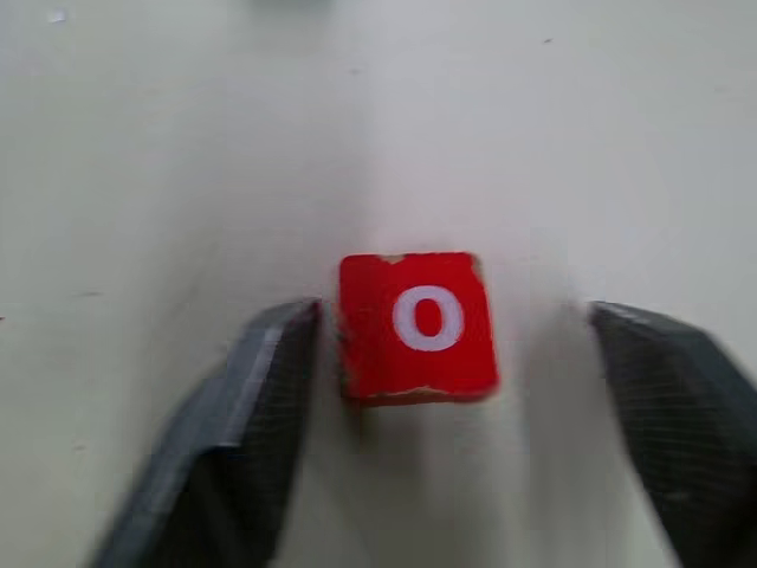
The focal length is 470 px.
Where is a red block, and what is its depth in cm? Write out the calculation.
Location: (414, 318)
Edges: (342, 331), (490, 324)
Span in pixels = sqrt((490 - 342)^2 + (331 - 324)^2) = 148 px
True span ≈ 3.0 cm
Distance from the camera = focal length * true span / span in pixels = 470 * 3.0 / 148 = 9.5 cm
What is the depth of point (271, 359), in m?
0.07
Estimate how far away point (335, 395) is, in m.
0.10
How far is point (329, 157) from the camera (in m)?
0.12
